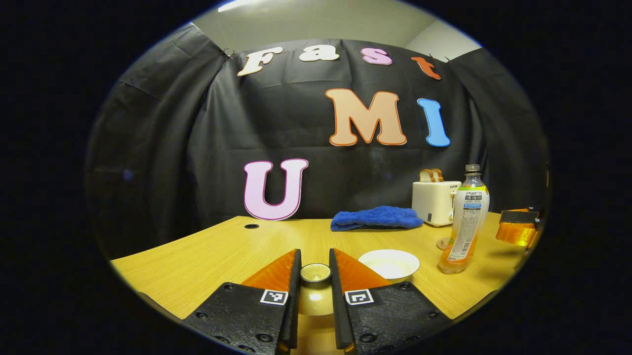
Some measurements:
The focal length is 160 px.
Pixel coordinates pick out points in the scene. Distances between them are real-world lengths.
The spot at pixel [416, 157] lies at a distance from the spot at pixel [255, 79] of about 98 centimeters.
Of the spot at pixel [255, 79] and the spot at pixel [207, 131], the shallower in depth is the spot at pixel [207, 131].
Comparing how far the spot at pixel [295, 186] and the spot at pixel [290, 273] are from the camera, the nearer is the spot at pixel [290, 273].
Looking through the camera, the spot at pixel [273, 183] is about 67 centimeters away.
The estimated depth of the spot at pixel [316, 90] from the camera is 66 centimeters.
